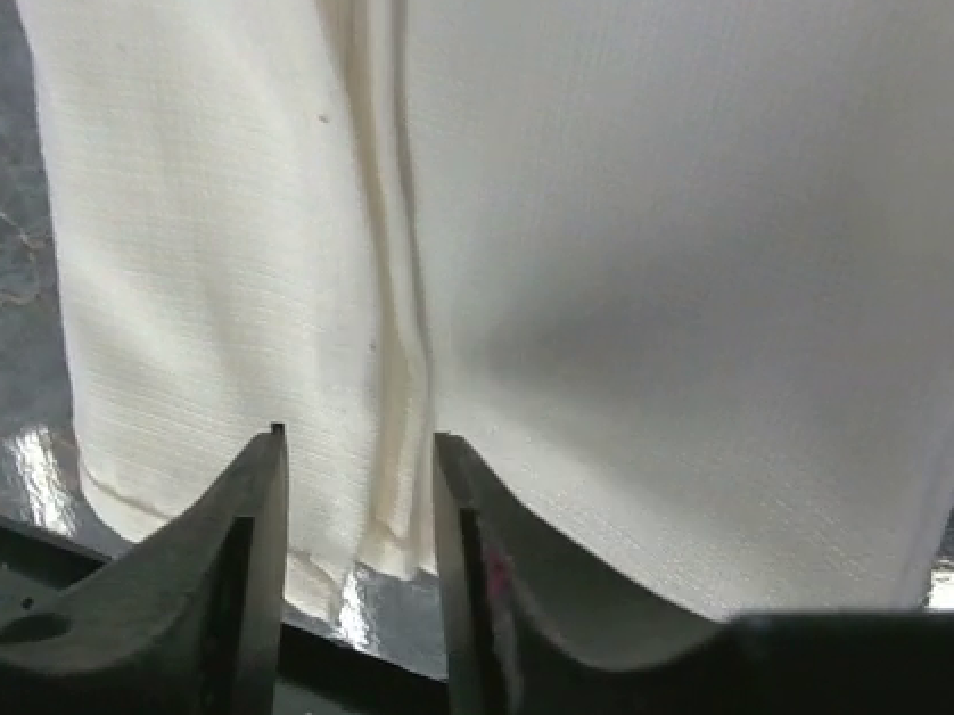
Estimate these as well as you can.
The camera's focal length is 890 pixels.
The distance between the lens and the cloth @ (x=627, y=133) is 131mm.
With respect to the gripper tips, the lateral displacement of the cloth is 40mm right.
